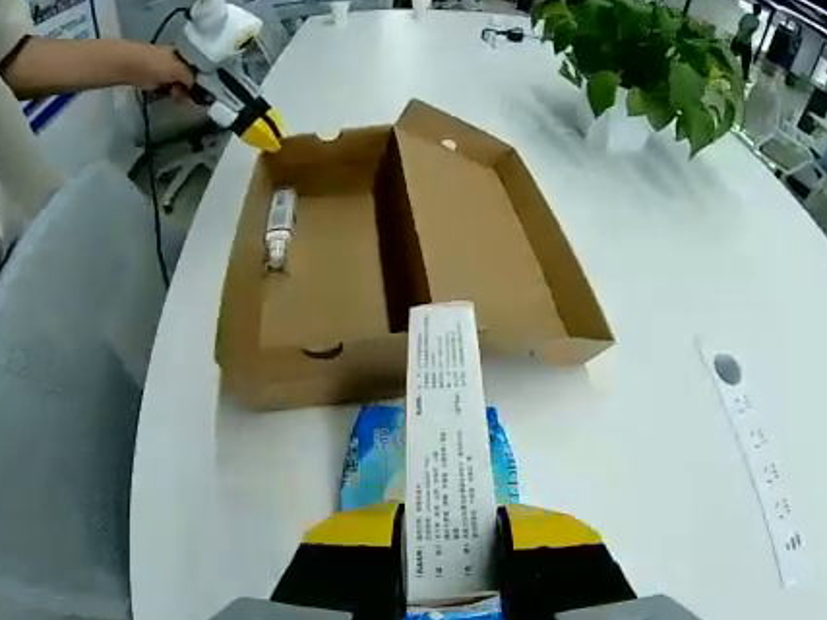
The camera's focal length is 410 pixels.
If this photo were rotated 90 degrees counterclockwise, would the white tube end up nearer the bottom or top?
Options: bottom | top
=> bottom
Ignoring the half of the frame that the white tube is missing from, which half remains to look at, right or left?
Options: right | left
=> left
